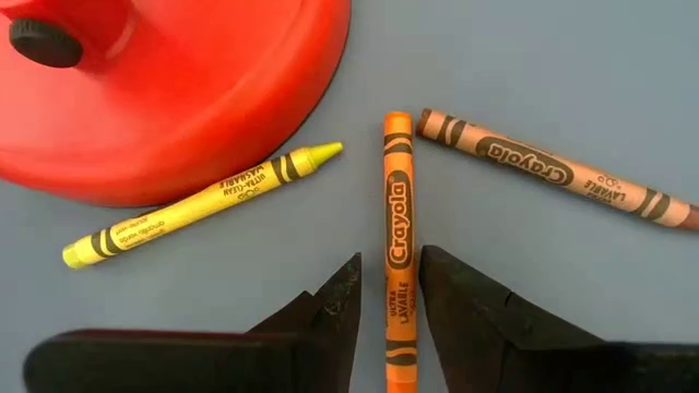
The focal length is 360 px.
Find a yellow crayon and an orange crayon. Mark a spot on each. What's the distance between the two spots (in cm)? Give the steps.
Yellow crayon: pixel (202, 204), depth ≈ 10.2 cm
Orange crayon: pixel (398, 207), depth ≈ 9.5 cm
Difference across the image ≈ 5.5 cm
Depth difference = 10.2 - 9.5 = 0.7 cm
Straight-line distance = sqrt(difference across the image^2 + depth difference^2) = sqrt(5.5^2 + 0.7^2) = 5.5 cm
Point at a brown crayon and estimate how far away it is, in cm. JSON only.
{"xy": [552, 169], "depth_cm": 9.6}
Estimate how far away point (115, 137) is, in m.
0.088
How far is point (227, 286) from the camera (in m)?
0.103
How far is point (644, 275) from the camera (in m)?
0.095
